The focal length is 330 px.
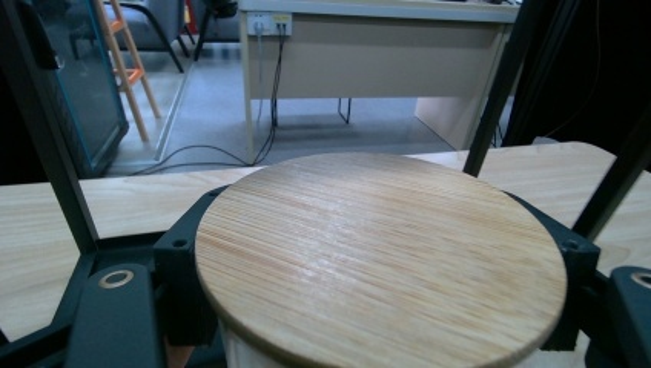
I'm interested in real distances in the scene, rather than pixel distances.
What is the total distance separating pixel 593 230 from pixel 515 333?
178 mm

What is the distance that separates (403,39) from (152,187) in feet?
4.399

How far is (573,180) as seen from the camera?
37.6 cm

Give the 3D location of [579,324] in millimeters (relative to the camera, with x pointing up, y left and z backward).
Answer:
(-32, -57, -74)

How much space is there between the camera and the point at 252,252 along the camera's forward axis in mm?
68

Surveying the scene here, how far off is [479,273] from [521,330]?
13 millimetres

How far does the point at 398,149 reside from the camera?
1.843 meters

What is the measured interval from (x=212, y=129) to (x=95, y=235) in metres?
1.784

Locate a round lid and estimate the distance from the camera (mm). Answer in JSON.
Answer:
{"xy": [380, 256], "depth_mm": 68}

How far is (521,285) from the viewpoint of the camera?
2.48 inches

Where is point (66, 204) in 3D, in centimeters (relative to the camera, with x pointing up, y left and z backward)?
(-1.2, 15.4, -19.7)

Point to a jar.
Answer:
(254, 358)

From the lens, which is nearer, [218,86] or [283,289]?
[283,289]

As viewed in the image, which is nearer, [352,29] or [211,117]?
[352,29]

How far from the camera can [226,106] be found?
2193mm

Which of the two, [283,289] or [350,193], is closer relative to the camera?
[283,289]

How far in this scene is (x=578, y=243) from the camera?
76mm

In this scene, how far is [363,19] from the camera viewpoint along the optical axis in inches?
51.94

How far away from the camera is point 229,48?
3.565m

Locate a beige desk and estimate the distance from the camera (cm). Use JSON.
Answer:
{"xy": [376, 46], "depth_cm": 139.0}
